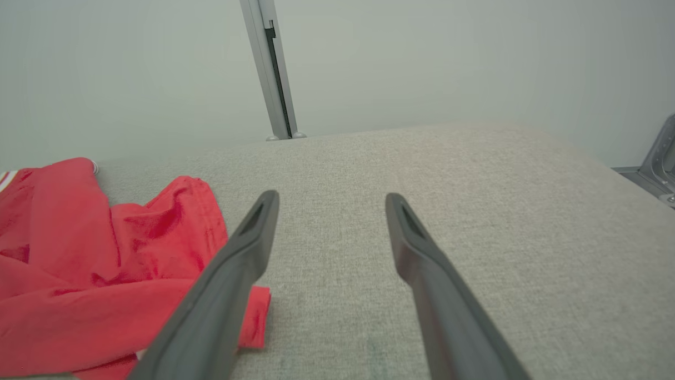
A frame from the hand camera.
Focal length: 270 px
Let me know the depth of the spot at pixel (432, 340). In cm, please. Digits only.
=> 6.6
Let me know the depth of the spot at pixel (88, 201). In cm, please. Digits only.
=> 26.5
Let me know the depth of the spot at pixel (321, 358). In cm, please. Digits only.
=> 15.3
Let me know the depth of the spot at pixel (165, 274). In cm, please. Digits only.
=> 18.7
